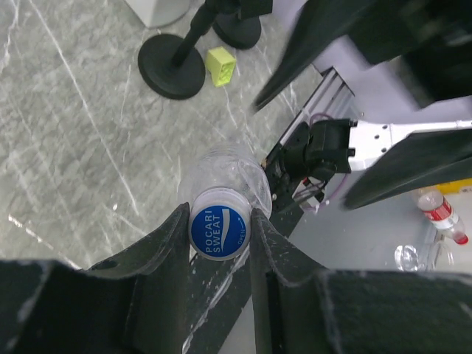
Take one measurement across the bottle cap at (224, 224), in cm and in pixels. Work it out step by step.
Real size ≈ 2.6 cm
Endpoints: (189, 223), (249, 225)
Size in pixels = √((249 − 189)² + (225 − 223)²) = 60 px
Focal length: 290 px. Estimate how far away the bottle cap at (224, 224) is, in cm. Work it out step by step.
Depth = focal length × real size / size in pixels = 290 × 2.6 / 60 = 12.6 cm
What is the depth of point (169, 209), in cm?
42.7
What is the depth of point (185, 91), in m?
0.458
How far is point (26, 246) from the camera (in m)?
0.333
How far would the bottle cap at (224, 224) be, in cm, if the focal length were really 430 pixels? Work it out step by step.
Depth = focal length × real size / size in pixels = 430 × 2.6 / 60 = 18.6 cm
